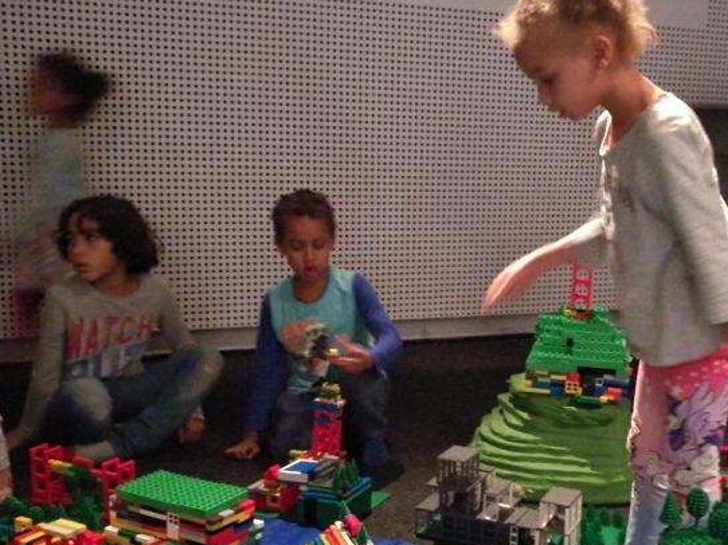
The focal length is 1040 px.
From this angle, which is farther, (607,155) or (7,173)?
(7,173)

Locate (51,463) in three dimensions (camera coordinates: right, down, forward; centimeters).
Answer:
(-84, 52, 288)

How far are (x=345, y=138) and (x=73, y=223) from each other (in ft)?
5.54

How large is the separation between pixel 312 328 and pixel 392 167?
1.73m

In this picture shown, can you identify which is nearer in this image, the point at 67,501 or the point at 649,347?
the point at 649,347

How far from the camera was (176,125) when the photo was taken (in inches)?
185

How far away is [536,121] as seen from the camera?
5245 millimetres

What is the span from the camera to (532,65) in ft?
6.39

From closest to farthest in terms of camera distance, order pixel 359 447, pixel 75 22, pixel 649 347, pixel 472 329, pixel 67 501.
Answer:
1. pixel 649 347
2. pixel 67 501
3. pixel 359 447
4. pixel 75 22
5. pixel 472 329

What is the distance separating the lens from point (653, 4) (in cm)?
520

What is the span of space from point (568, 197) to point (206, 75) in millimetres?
1928

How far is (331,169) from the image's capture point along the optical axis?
4922 millimetres

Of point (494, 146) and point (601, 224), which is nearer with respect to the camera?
point (601, 224)

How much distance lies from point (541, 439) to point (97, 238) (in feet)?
5.22

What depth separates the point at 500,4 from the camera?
5.04m

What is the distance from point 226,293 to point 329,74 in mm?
1108

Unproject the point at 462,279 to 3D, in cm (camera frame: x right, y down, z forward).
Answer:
(50, 4, 523)

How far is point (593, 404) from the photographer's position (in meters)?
3.18

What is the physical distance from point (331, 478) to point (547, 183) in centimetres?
279

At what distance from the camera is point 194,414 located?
3727mm

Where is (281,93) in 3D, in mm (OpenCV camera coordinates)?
(-363, -803, 4807)

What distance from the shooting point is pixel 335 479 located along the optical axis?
292 cm

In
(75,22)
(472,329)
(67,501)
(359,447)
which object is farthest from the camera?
(472,329)
